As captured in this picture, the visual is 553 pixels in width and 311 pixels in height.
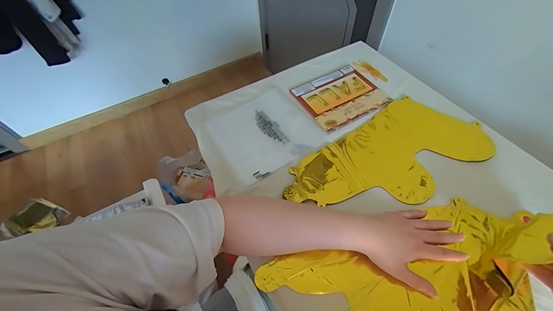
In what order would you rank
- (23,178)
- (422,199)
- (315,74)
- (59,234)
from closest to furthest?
(59,234) → (422,199) → (315,74) → (23,178)

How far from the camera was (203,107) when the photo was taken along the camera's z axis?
1.929 ft

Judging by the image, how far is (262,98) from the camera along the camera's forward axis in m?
0.593

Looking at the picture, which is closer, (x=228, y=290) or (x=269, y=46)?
(x=228, y=290)

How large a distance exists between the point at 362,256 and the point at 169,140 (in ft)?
4.848

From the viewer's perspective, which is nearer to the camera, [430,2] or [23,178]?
[430,2]

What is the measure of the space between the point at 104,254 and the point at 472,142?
614mm

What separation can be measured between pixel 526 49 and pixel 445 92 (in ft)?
0.632

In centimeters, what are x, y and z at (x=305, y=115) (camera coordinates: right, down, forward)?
(6.7, -9.1, 55.5)

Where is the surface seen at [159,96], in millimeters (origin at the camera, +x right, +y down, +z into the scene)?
(-795, -404, 1642)

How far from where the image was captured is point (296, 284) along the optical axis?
1.223 ft

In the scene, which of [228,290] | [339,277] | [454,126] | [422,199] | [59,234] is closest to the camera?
[59,234]

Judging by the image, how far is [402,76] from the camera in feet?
2.097

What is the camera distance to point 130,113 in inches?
62.74

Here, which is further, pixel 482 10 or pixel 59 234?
pixel 482 10

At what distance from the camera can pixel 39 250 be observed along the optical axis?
199 millimetres

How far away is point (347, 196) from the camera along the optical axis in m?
0.445

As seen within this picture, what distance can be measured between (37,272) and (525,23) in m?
0.978

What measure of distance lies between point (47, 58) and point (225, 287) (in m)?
1.361

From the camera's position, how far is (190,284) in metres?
0.332

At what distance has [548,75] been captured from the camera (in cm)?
59.7

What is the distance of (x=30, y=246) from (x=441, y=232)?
51.4cm

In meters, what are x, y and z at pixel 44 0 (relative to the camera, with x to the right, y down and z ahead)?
(-0.960, -0.640, 1.000)
